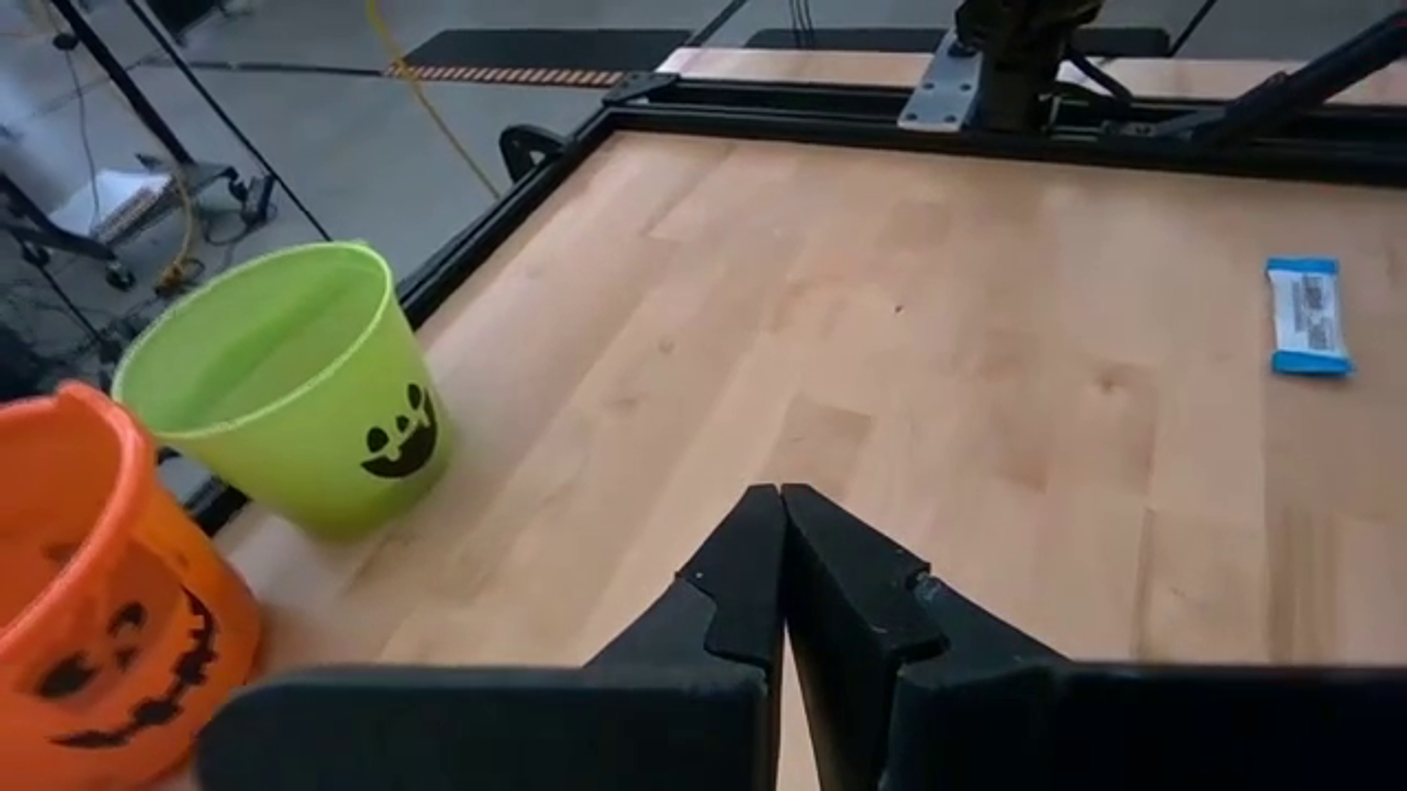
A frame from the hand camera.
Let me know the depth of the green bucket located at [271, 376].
Looks like 43.4 cm.
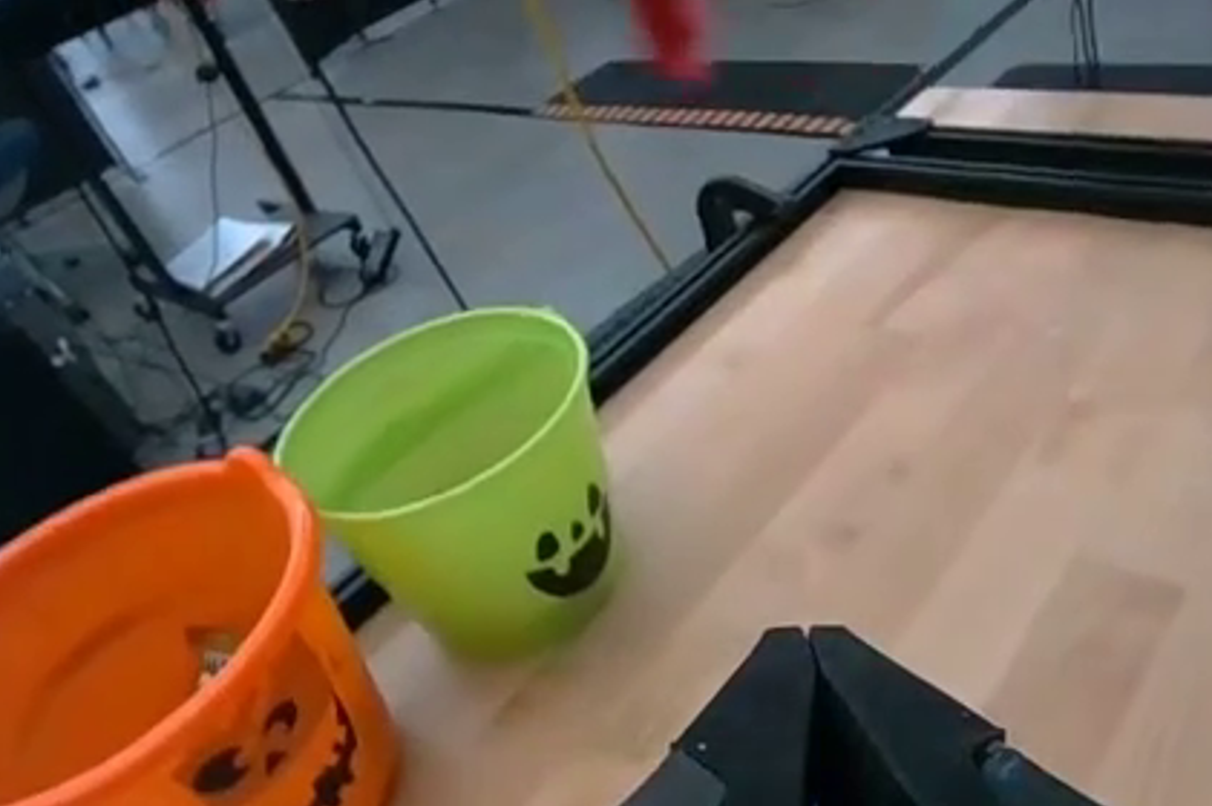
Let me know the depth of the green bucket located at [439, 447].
Looks like 48.8 cm.
